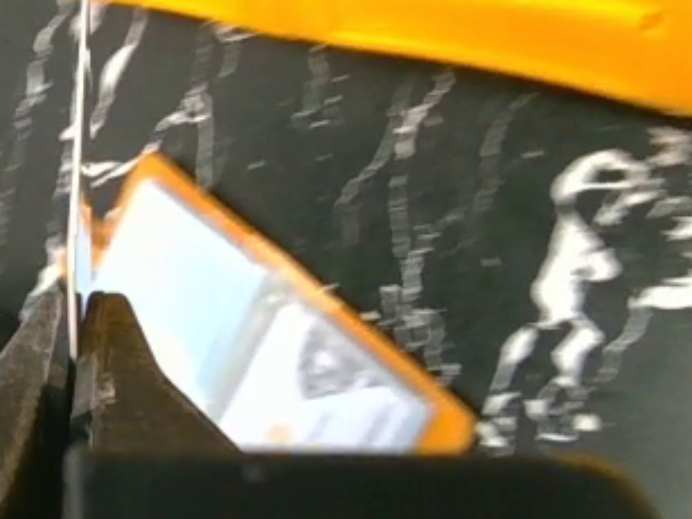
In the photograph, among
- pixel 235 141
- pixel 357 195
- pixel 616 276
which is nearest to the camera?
pixel 616 276

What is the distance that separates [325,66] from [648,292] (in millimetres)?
122

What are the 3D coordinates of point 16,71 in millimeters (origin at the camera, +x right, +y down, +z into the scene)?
(-147, -84, 417)

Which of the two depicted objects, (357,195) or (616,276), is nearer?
(616,276)

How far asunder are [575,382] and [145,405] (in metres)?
0.213

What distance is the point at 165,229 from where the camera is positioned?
0.351 metres

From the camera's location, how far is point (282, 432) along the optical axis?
333 millimetres

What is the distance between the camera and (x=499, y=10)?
251 millimetres

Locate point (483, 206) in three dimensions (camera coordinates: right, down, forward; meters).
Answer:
(0.039, -0.016, 0.304)

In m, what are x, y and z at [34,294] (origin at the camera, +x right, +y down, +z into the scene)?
(-0.136, 0.016, 0.414)

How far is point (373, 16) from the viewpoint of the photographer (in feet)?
0.904

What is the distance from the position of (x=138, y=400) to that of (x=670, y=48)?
6.78 inches

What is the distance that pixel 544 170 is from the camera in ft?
0.965

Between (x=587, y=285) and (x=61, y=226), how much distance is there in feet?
0.714

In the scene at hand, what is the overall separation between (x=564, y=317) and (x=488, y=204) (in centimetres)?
3.9

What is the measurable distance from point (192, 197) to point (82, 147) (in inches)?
2.75

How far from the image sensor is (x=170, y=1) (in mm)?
323

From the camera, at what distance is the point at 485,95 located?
0.302 m

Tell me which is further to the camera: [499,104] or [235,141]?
[235,141]

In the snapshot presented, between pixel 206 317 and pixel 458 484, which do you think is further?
pixel 206 317

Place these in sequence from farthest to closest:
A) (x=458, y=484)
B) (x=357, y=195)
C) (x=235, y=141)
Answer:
(x=235, y=141) → (x=357, y=195) → (x=458, y=484)

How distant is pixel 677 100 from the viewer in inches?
9.59

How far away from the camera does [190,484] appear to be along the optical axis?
0.034 m
